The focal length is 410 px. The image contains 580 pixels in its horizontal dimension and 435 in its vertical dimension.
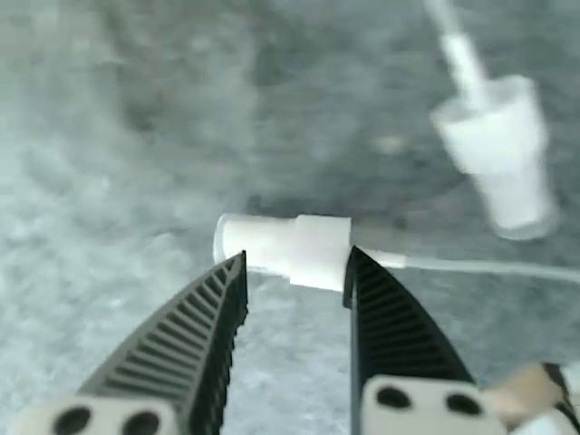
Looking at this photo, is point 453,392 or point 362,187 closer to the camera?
point 453,392

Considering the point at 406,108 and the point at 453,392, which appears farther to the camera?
the point at 406,108

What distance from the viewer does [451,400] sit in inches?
2.91

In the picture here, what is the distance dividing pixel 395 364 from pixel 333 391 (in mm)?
88

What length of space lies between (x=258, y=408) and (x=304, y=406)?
0.020m

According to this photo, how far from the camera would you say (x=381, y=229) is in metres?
0.141

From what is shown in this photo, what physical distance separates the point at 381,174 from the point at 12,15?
5.09 inches

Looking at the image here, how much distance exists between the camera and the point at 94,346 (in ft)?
0.563

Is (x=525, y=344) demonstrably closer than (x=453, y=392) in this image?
No

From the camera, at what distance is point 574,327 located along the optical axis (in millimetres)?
146

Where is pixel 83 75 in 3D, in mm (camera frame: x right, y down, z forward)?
(-67, -47, 134)

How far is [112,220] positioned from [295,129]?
0.248 ft

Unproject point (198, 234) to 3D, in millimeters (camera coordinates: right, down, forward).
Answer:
(-33, 5, 149)

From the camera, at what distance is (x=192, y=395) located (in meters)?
0.078

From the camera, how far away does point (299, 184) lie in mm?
139

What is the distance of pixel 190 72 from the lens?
130 mm

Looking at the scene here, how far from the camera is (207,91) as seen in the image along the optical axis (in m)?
0.131

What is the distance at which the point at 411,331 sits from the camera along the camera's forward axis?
0.095 metres

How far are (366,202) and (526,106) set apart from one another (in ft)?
0.174

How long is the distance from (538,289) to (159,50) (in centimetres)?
15.0

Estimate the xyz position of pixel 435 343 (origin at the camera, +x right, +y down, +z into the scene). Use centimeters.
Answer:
(3.2, 2.7, 9.0)
